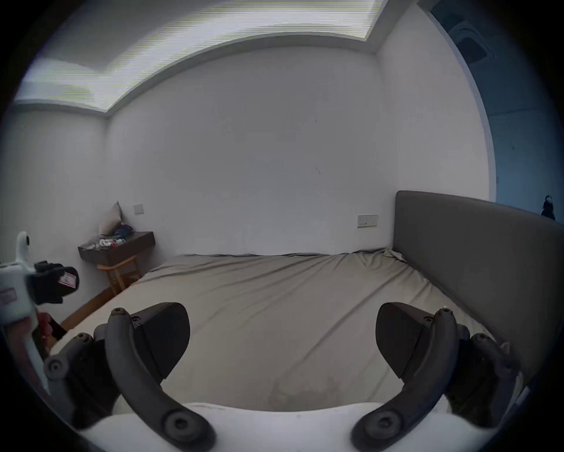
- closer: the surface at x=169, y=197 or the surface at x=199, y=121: The surface at x=199, y=121
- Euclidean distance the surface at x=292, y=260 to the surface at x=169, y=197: 1.21 metres
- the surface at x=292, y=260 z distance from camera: 1.22 metres
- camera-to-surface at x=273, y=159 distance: 1.16 metres
